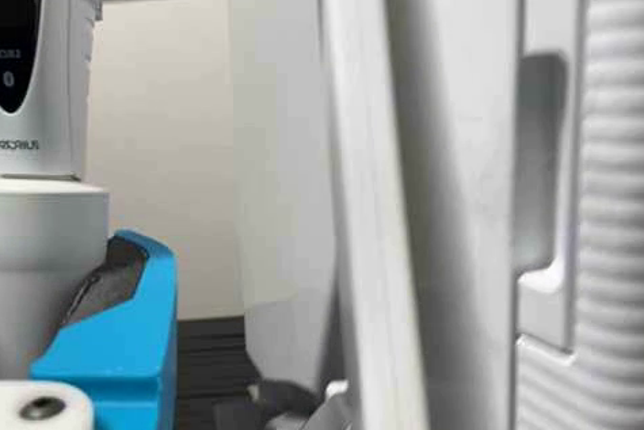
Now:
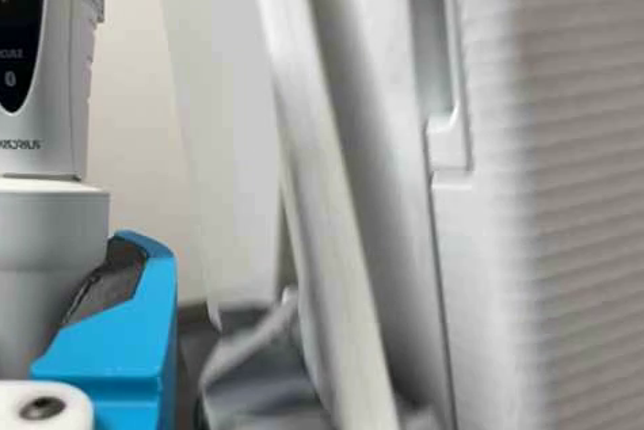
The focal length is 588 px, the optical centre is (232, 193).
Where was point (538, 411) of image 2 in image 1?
out of view
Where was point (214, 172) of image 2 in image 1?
[268, 213]
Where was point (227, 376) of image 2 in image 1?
out of view
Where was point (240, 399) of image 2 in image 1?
out of view
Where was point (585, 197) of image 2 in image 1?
out of view
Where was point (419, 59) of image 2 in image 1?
[520, 201]
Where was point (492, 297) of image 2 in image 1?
out of view
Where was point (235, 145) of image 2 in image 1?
[292, 199]
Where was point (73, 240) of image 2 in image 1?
moved
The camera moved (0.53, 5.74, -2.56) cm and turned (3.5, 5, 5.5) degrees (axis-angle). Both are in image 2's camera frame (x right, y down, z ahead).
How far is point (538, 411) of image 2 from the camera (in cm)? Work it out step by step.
Match in image 1: out of view, so can't triangulate
Depth ≈ 21.1 cm
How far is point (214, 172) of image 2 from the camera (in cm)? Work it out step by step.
Match in image 1: (268, 213)
Lens distortion: small
With the camera's turn undone = (268, 213) rotated by (-3.5, -5, -5.5) degrees = (220, 248)
Disparity in y = 248 - 172 = 76 px
Pixels from centre = 248 - 193 = 55 px
Depth = (focal length * move down - pixels from centre * move ahead) / disparity = (588 * 5.74 - 55 * (-2.56)) / 76 = (3375.12 - (-140.8)) / 76 = 3515.92 / 76 = 46.3 cm
